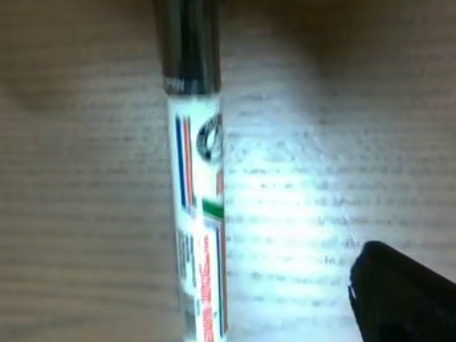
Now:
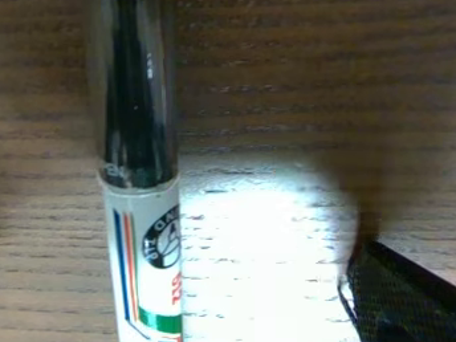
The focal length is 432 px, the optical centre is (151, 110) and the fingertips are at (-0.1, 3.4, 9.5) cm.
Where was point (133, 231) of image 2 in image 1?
[189, 131]
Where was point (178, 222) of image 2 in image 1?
[220, 125]
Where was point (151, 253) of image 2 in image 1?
[202, 148]
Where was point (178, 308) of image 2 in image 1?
[220, 197]
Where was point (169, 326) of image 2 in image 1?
[212, 212]
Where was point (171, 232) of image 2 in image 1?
[216, 133]
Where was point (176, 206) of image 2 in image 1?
[220, 113]
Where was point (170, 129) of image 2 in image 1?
[216, 52]
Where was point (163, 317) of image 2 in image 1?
[209, 204]
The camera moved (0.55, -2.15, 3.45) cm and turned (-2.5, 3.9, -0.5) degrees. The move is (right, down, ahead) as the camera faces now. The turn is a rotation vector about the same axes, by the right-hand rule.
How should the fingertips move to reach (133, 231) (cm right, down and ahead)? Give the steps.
In image 1: (189, 131)
Lens distortion: small
Corrected for the turn = (189, 131) rotated by (2.5, -3.9, 0.5) degrees = (159, 112)
Shift in y = 112 - 231 = -119 px
Pixels from centre = 112 - 110 = 2 px
Depth = (focal length * move down - pixels from centre * move ahead) / shift = (432 * (-2.15) - 2 * 3.45) / (-119) = (-928.8 - 6.9) / (-119) = -935.7 / (-119) = 7.9 cm
Right of the camera = (x - centre x) * depth / focal length = (133 - 151) * 7.9 / 432 = -0.3 cm
Down from the camera = (y - centre y) * depth / focal length = (231 - 110) * 7.9 / 432 = 2.2 cm
From the fingertips = (right, down, depth) - fingertips = (-0.3, 2.2, 7.9) - (-0.1, 3.4, 9.5) = (-0.2, -1.2, -1.6) cm
Between the fingers? maybe
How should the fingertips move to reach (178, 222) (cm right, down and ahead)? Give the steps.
In image 1: (220, 125)
Lens distortion: small
Corrected for the turn = (220, 125) rotated by (2.5, -3.9, 0.5) degrees = (190, 107)
Shift in y = 107 - 222 = -115 px
Pixels from centre = 107 - 110 = -3 px
Depth = (focal length * move down - pixels from centre * move ahead) / shift = (432 * (-2.15) - (-3) * 3.45) / (-115) = (-928.8 - (-10.35)) / (-115) = -918.45 / (-115) = 8.0 cm
Right of the camera = (x - centre x) * depth / focal length = (178 - 151) * 8.0 / 432 = 0.5 cm
Down from the camera = (y - centre y) * depth / focal length = (222 - 110) * 8.0 / 432 = 2.1 cm
From the fingertips = (right, down, depth) - fingertips = (0.5, 2.1, 8.0) - (-0.1, 3.4, 9.5) = (0.6, -1.3, -1.5) cm
Between the fingers? no
